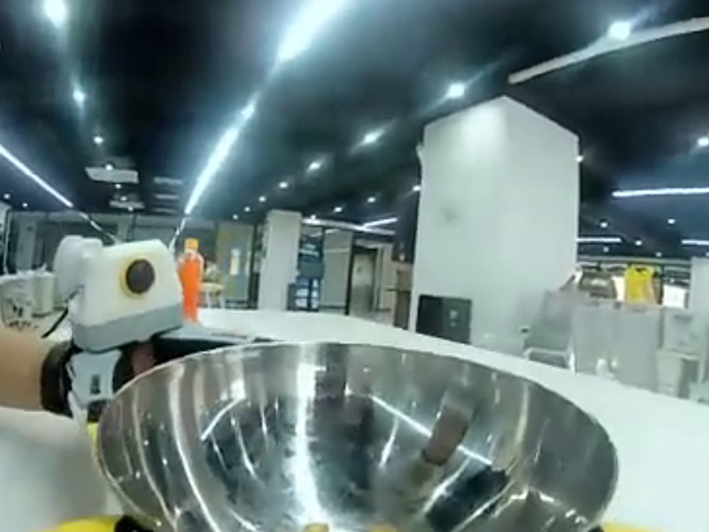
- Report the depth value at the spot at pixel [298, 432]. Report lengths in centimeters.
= 19.8
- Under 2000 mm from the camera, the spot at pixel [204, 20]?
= no
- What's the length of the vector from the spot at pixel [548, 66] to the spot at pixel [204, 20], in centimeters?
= 261.6
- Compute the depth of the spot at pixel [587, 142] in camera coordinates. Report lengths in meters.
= 3.588
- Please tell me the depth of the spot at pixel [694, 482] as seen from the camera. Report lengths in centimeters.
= 26.1
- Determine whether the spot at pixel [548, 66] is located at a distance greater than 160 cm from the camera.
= yes
